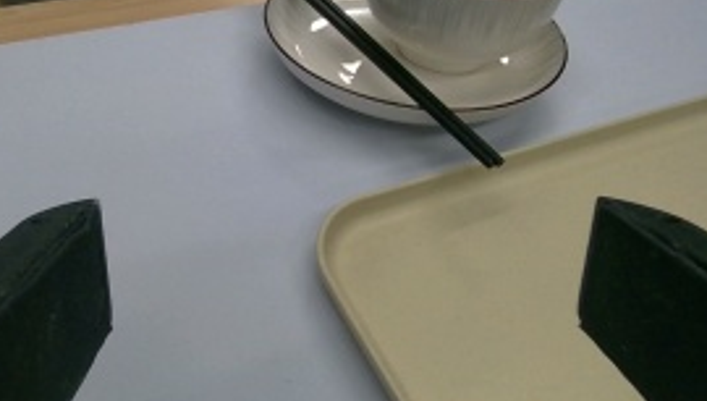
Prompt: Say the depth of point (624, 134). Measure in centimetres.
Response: 33.4

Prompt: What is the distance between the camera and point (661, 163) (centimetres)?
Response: 32.7

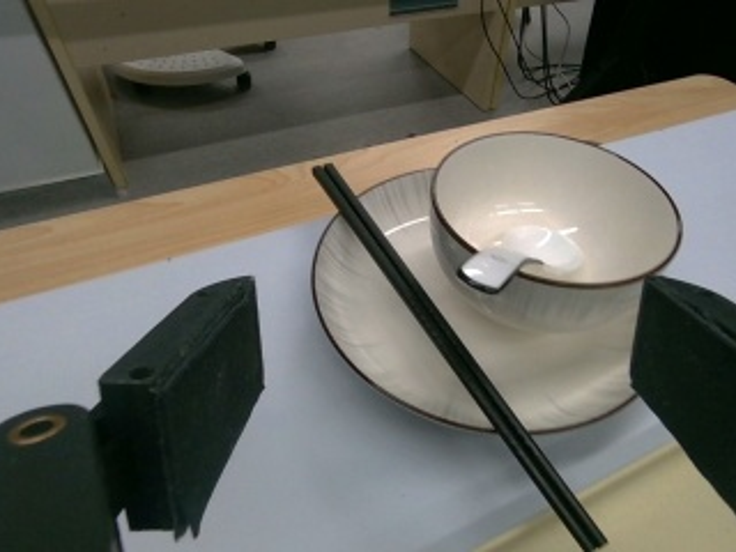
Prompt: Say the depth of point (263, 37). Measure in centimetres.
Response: 123.4

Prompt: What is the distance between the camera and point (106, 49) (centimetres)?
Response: 112.8

